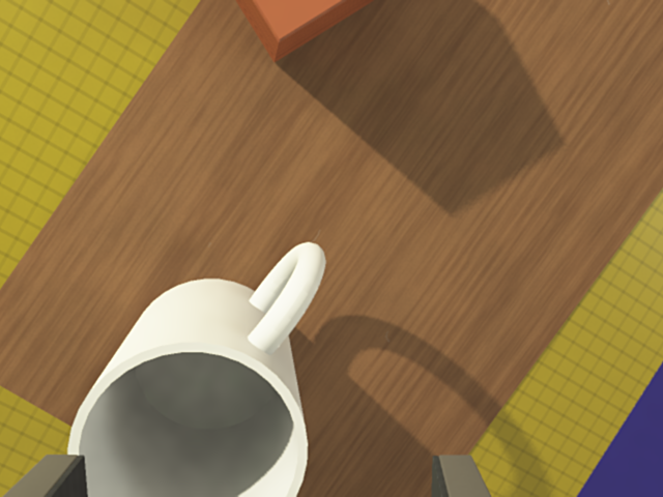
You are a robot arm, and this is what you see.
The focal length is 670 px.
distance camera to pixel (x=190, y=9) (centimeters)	28.6
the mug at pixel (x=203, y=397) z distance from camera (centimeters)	30.6
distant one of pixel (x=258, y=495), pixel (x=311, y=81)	pixel (x=311, y=81)
